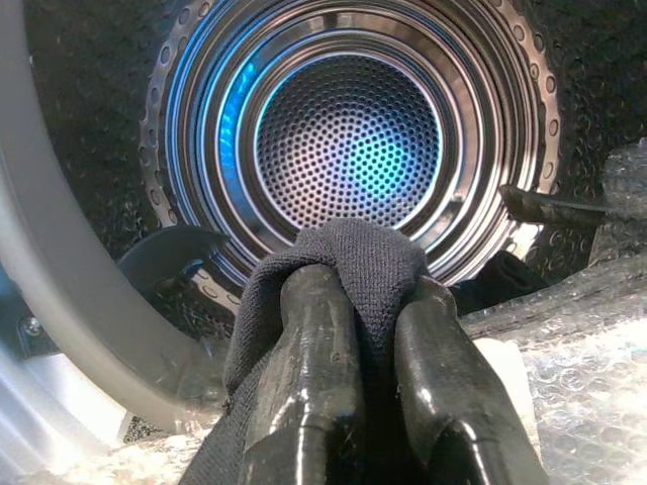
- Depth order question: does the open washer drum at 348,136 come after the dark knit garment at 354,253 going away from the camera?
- yes
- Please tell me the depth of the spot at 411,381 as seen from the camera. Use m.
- approx. 0.062 metres
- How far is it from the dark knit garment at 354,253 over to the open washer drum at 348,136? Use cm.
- approx. 69.2 centimetres
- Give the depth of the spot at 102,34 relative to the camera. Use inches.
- approx. 17.2 inches
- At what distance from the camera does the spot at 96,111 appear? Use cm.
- approx. 47.1 centimetres
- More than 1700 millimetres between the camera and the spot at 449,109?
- no
